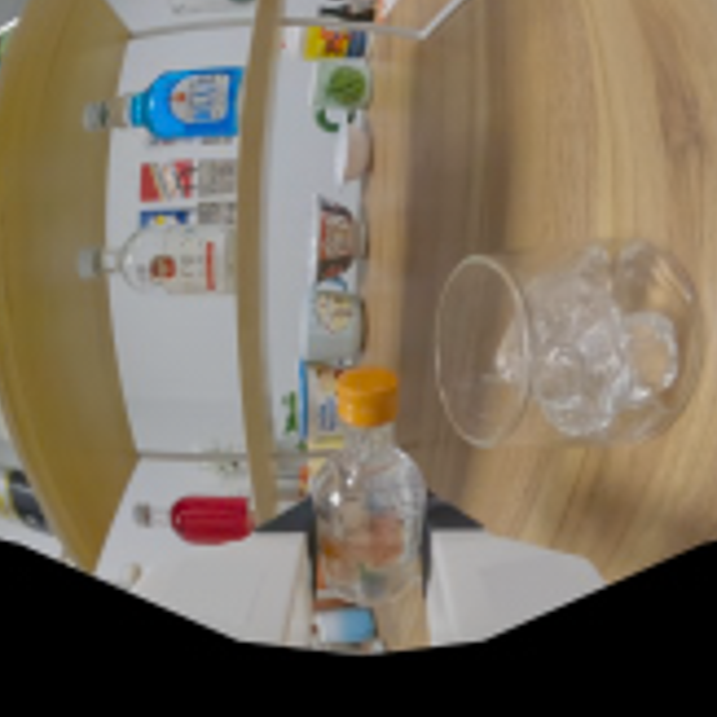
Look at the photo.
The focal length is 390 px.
Prompt: Depth estimate for the surface at (x=354, y=10), please.
Response: Maybe 0.45 metres.

Prompt: Is the distance from the camera to the surface at (x=301, y=274) smaller than the distance from the camera to the surface at (x=94, y=503)? Return a boolean.
Response: false

Prompt: quick q: the surface at (x=538, y=186) farther from cam than the surface at (x=147, y=415)? Return a boolean.
Response: false

Prompt: What's the distance to the surface at (x=156, y=336) from the camera position?
Response: 1.93 metres or so.

